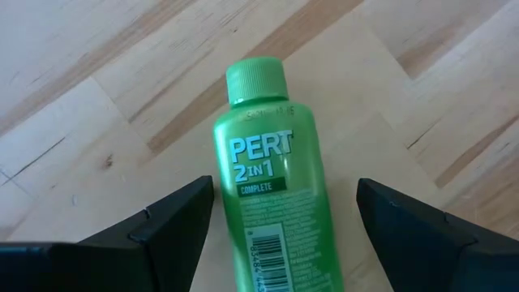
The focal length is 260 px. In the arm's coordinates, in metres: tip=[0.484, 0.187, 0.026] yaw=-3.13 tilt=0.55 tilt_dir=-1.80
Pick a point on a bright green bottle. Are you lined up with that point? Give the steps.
Bright green bottle: pixel (268, 186)
Spot straight below the gripper: (285, 194)
Offset right in the image ~ -0.012 m
Offset up in the image ~ 0.002 m
Image right, in the arm's axes = (cos(yaw), sin(yaw)) = (cos(-3.13), sin(-3.13)) = (-1.000, -0.012)
Image up, in the arm's axes = (-sin(yaw), cos(yaw)) = (0.012, -1.000)
Move = offset right * image right + offset up * image up = -0.012 * (-1.000, -0.012) + 0.002 * (0.012, -1.000) = (0.012, -0.002) m
New position = tip + move = (0.484, 0.187) + (0.012, -0.002) = (0.496, 0.185) m
Length of the move = sqrt(0.012**2 + (-0.002)**2) = 0.012 m
Lined up (within 0.02 m)? 0.012 < 0.02, so yes
